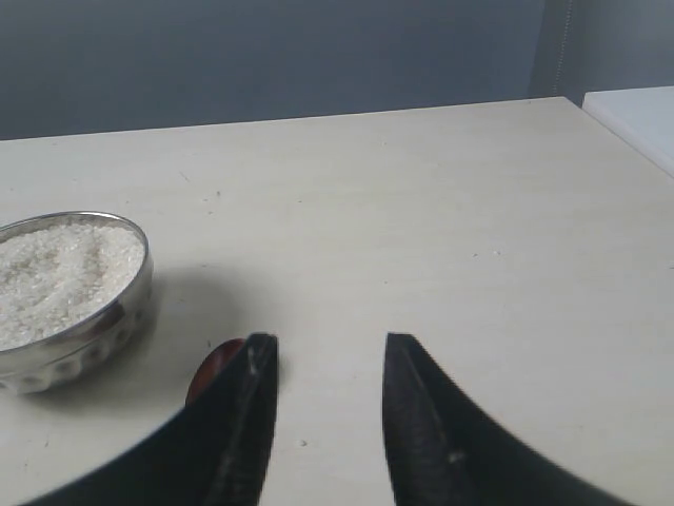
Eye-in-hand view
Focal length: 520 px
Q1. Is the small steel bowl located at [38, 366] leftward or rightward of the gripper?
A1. Left.

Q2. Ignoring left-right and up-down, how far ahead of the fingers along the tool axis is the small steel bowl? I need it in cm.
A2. 13.9 cm.

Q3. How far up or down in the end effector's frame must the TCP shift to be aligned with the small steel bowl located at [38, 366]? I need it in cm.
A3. 9.5 cm down.

